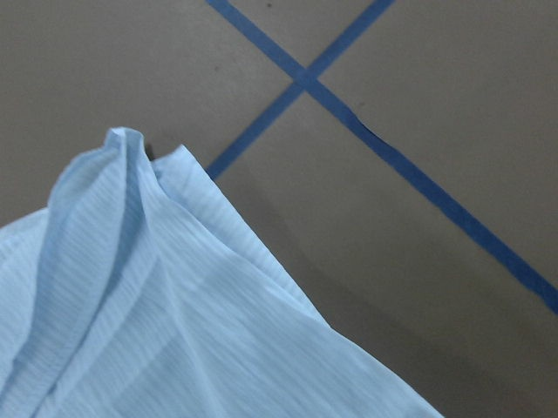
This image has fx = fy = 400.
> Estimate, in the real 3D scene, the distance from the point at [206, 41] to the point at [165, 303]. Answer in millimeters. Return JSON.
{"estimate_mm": 175}
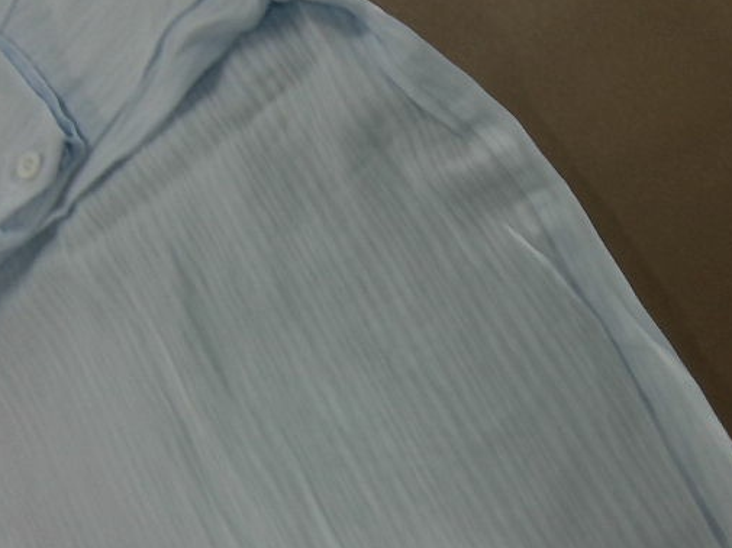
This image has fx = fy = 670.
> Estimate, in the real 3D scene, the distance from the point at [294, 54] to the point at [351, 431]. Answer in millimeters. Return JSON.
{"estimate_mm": 138}
